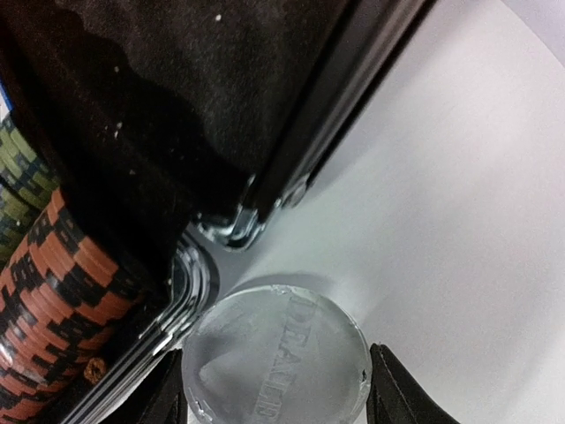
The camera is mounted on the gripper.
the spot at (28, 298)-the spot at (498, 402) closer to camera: the spot at (28, 298)
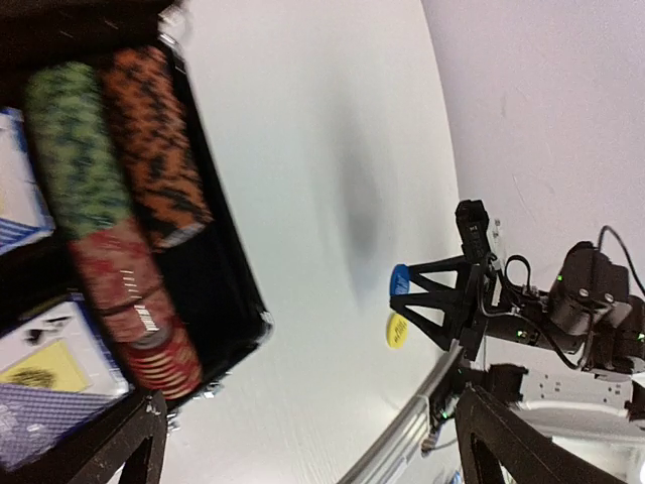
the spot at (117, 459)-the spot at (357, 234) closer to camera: the spot at (117, 459)
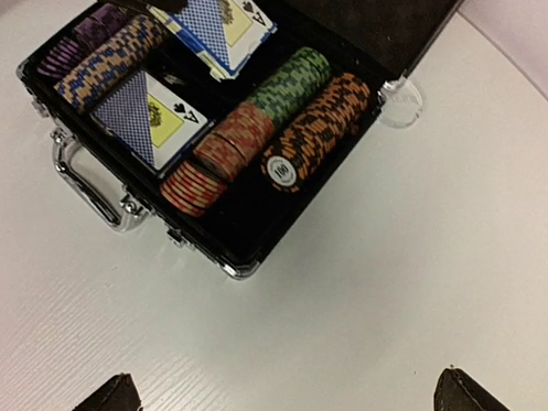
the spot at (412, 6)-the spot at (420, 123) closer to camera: the spot at (412, 6)
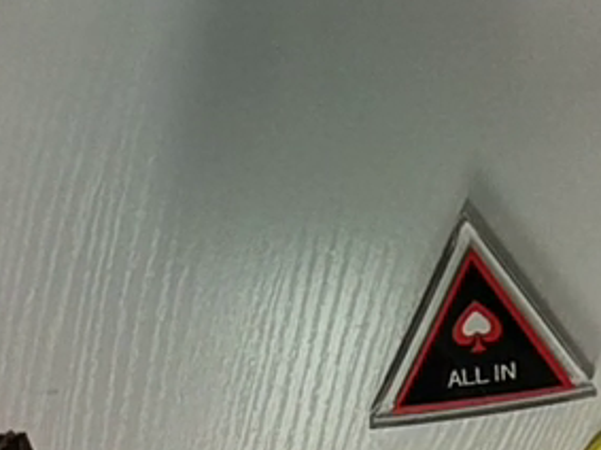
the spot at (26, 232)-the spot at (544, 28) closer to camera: the spot at (544, 28)
